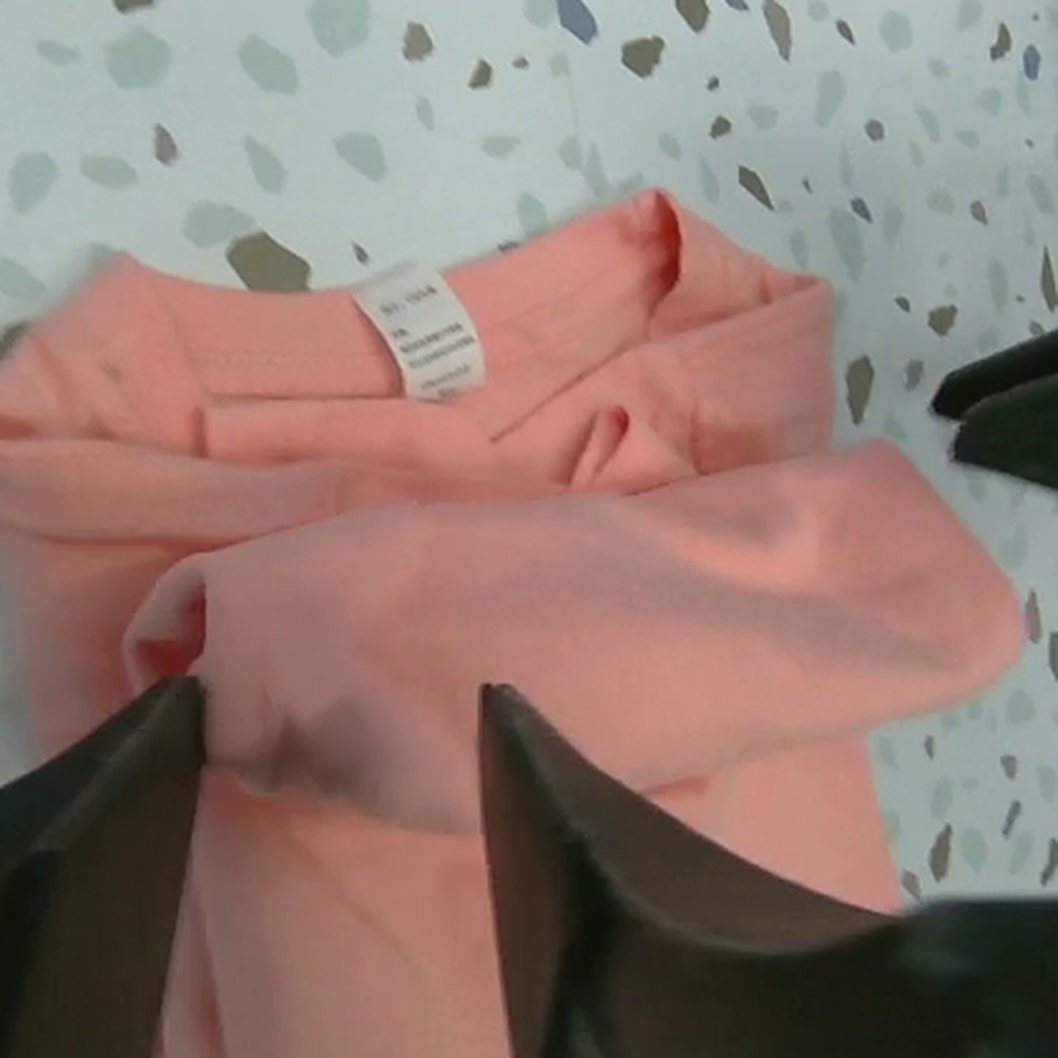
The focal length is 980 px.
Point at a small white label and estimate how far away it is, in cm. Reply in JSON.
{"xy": [413, 307], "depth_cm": 24.4}
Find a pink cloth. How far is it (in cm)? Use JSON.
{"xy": [624, 531], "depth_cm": 21.5}
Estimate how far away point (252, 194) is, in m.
0.230
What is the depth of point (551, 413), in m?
0.263
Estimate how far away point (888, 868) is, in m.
0.293
